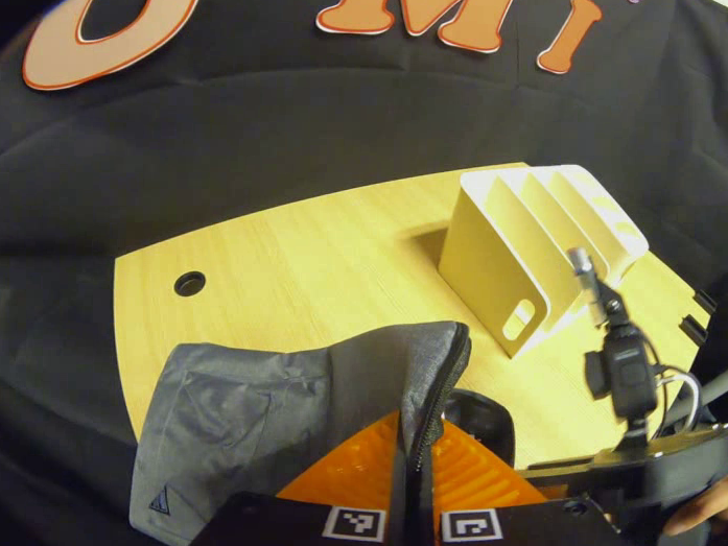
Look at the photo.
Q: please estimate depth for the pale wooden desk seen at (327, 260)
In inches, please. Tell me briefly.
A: It's about 21.9 in away.
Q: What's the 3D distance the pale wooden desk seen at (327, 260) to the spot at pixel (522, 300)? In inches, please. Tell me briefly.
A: Roughly 12.5 in.
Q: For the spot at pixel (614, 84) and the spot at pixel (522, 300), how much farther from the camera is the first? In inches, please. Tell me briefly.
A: Around 10.4 in deeper.
